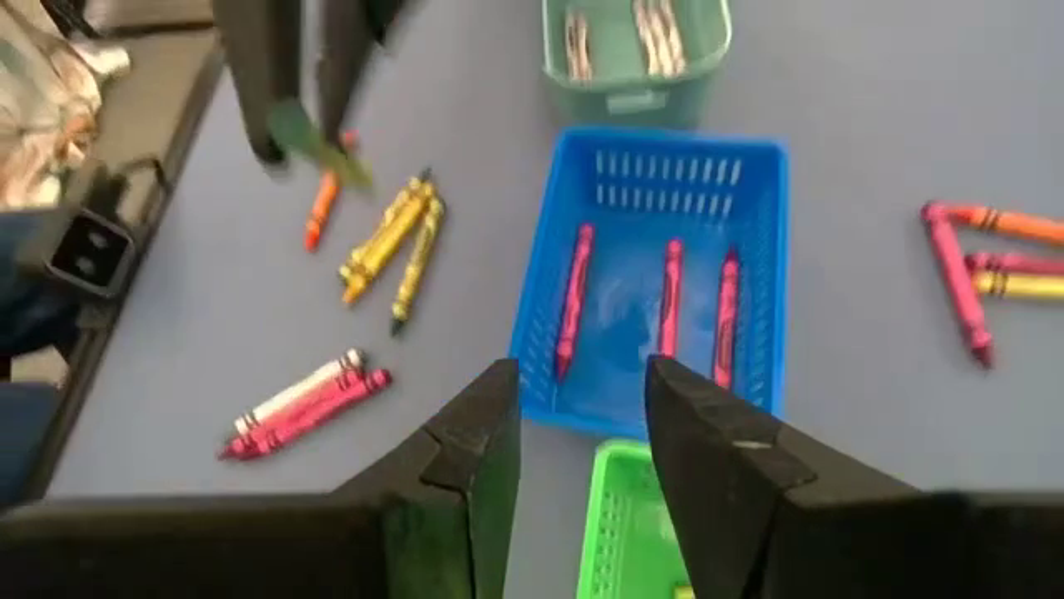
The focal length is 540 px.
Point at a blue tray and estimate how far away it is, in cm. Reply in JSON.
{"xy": [659, 185], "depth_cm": 29.2}
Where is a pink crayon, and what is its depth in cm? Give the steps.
Pixel: (936, 213)
Edge pixels: (930, 201), (988, 366)
Apparent size = sqrt((988 - 930)^2 + (366 - 201)^2) = 175 px
Physical size ≈ 8.9 cm
Distance from the camera = focal length * physical size / apparent size = 540 * 8.9 / 175 = 27.5 cm
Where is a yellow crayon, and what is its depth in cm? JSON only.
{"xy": [995, 283], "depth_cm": 26.4}
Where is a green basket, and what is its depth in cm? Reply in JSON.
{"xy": [634, 568], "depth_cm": 24.3}
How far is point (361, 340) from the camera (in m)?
0.313
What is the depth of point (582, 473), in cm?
26.5
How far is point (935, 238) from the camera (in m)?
0.278
